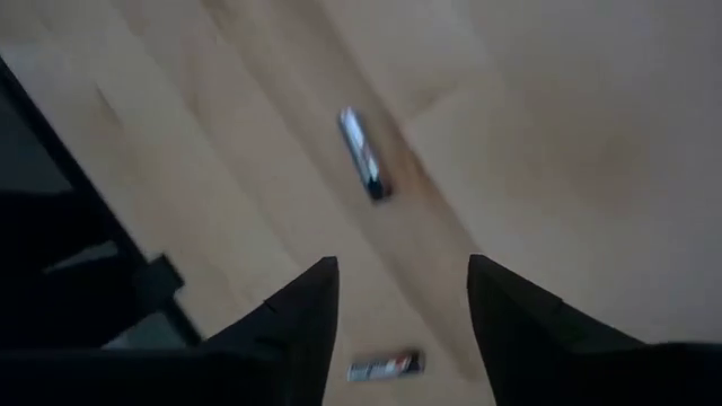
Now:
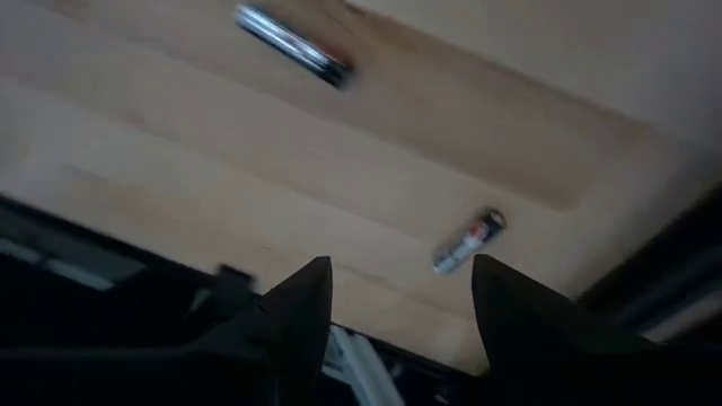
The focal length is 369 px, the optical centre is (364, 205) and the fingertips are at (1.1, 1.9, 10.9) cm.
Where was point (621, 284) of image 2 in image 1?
out of view
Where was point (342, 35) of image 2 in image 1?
[399, 171]
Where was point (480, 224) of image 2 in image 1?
[407, 357]
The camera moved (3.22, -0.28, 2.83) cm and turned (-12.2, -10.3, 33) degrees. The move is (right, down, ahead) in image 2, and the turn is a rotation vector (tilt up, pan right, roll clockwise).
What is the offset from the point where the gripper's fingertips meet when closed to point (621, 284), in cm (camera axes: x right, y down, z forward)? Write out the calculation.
Same point in image 1: out of view, so can't triangulate
Depth by eye: about 16.3 cm
Right of the camera = (x - centre x) * depth / focal length = (621 - 364) * 16.3 / 369 = 11.4 cm
Down from the camera = (y - centre y) * depth / focal length = (284 - 205) * 16.3 / 369 = 3.5 cm
From the fingertips = (right, down, depth) - fingertips = (11.4, 3.5, 16.3) - (1.1, 1.9, 10.9) = (10.3, 1.6, 5.4) cm
Between the fingers? no
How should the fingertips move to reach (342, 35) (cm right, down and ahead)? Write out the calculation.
Same point in image 1: (399, 171)
Lens distortion: small
With the camera's turn undone = (399, 171) rotated by (12.2, 10.3, -33) degrees = (418, 56)
Parallax in x = 418 - 342 = 76 px
Pixels from centre = 418 - 364 = 54 px
Depth = (focal length * move right - pixels from centre * move ahead) / parallax = (369 * 3.22 - 54 * 2.83) / 76 = (1188.18 - 152.82) / 76 = 1035.36 / 76 = 13.6 cm
Right of the camera = (x - centre x) * depth / focal length = (342 - 364) * 13.6 / 369 = -0.8 cm
Down from the camera = (y - centre y) * depth / focal length = (35 - 205) * 13.6 / 369 = -6.3 cm
From the fingertips = (right, down, depth) - fingertips = (-0.8, -6.3, 13.6) - (1.1, 1.9, 10.9) = (-1.9, -8.2, 2.7) cm
Between the fingers? no
